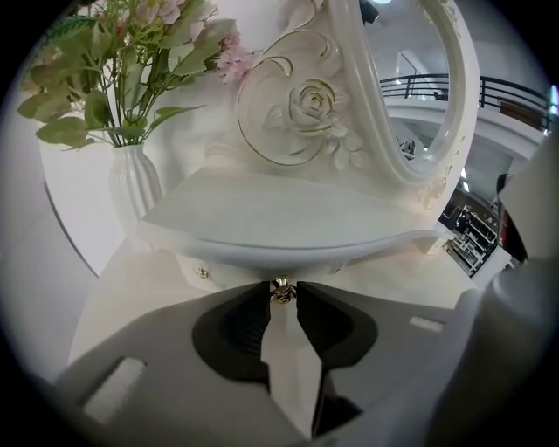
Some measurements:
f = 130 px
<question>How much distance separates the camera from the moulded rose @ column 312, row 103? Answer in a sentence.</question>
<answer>From where the picture was taken, the moulded rose @ column 312, row 103 is about 0.114 m away.</answer>
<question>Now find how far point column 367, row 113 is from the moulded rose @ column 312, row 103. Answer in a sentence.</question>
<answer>The segment joining the moulded rose @ column 312, row 103 and point column 367, row 113 has a length of 0.087 m.</answer>
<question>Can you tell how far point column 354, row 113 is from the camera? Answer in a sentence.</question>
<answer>The camera is separated from point column 354, row 113 by 0.138 m.</answer>
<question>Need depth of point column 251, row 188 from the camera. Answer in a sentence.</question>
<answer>In camera coordinates, point column 251, row 188 has a depth of 0.122 m.</answer>
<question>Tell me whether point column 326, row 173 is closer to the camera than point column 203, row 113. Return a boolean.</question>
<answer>false</answer>
